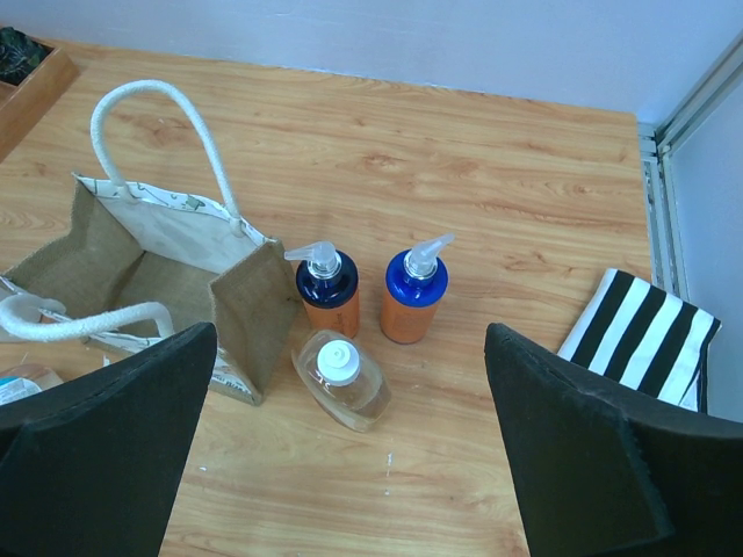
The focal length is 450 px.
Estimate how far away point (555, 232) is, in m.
0.58
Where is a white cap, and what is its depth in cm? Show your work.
Position in the image: (343, 377)
Edges: (338, 339), (338, 385)
Size in the image = 385 − 339 = 46 px
True size ≈ 3.3 cm
Distance from the camera = focal length × true size ÷ size in the image = 450 × 3.3 ÷ 46 = 32.3 cm
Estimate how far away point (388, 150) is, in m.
0.63
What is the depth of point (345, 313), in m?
0.43
